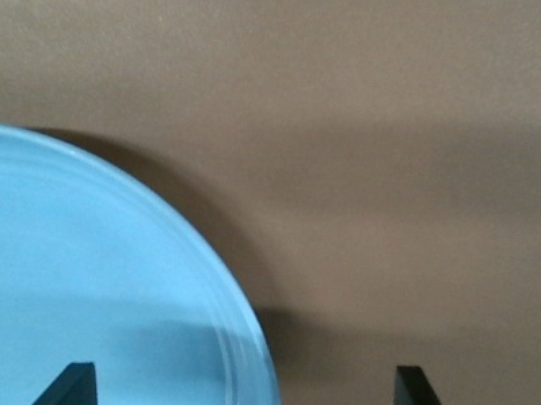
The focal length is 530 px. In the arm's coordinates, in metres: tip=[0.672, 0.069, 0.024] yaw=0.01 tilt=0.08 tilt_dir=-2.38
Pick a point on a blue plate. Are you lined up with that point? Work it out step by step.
Blue plate: at (12, 258)
Going straight down, the gripper lands at: (254, 364)
Offset right in the image ≈ -0.086 m
Offset up in the image ≈ 0.033 m
Image right, in the arm's axes = (cos(yaw), sin(yaw)) = (cos(0.01), sin(0.01)) = (1.000, 0.010)
Image up, in the arm's axes = (-sin(yaw), cos(yaw)) = (-0.010, 1.000)
Move = offset right * image right + offset up * image up = -0.086 * (1.000, 0.010) + 0.033 * (-0.010, 1.000) = (-0.086, 0.032) m
Target = tip + move = (0.672, 0.069) + (-0.086, 0.032) = (0.586, 0.101) m
Length of the move = sqrt((-0.086)^2 + 0.032^2) = 0.092 m
Lined up (within 0.02 m)? 0.092 >= 0.02, so no
